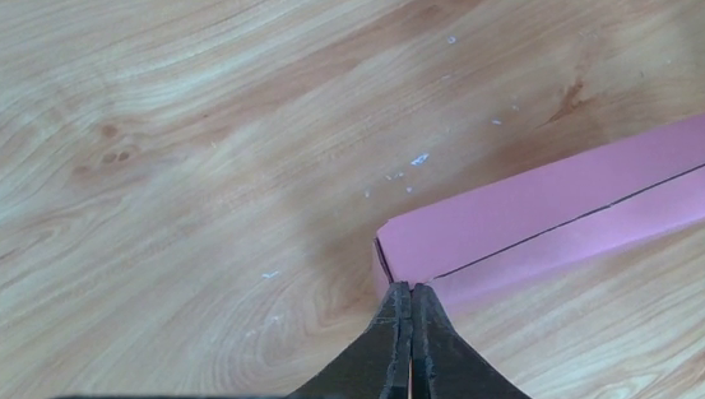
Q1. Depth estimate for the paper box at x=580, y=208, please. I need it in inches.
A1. Roughly 6.0 inches.

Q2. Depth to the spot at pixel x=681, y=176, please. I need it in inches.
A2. Roughly 5.9 inches.

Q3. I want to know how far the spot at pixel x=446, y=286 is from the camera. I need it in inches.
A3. Roughly 6.1 inches.

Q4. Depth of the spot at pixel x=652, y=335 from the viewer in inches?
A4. Roughly 9.3 inches.

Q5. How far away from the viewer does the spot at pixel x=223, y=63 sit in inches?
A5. Roughly 9.3 inches.

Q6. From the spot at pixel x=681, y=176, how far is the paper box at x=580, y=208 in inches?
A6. Roughly 1.2 inches.

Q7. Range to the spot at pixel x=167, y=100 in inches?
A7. Roughly 9.2 inches.

